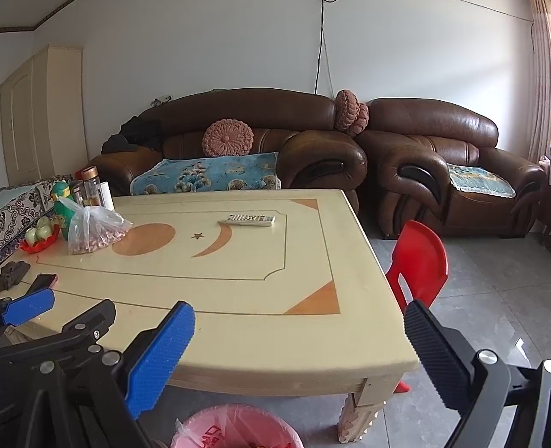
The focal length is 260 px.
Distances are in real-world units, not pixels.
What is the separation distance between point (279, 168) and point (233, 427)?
4.133 feet

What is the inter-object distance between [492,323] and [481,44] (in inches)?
99.39

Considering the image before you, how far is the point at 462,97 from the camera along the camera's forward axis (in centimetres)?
177.8

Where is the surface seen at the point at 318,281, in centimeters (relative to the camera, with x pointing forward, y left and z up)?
(52.1, -8.7, -11.7)

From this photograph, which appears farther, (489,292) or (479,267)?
(479,267)

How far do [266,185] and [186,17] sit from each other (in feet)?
6.137

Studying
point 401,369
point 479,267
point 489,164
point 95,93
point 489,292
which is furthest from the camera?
point 95,93

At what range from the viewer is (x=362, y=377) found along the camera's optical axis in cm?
33.3

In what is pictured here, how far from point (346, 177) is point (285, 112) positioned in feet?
2.641

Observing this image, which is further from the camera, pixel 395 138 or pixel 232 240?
pixel 395 138

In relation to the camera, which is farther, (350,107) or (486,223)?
(350,107)

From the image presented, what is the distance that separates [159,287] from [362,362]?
42.0cm

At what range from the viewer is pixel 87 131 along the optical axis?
2.259 meters

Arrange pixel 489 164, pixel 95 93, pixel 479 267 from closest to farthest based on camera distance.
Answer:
pixel 479 267 → pixel 489 164 → pixel 95 93

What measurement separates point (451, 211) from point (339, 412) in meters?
1.311

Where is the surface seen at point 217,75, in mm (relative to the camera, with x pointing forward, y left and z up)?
(1971, 518, 1272)

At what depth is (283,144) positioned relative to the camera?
1.821m

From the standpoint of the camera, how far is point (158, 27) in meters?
1.778

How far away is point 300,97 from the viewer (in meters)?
1.838

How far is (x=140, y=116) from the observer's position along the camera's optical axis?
195.3 cm

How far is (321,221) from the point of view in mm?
770

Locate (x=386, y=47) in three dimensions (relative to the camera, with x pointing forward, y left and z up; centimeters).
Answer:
(173.4, -90.5, 152.0)

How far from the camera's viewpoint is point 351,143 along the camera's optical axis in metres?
1.382
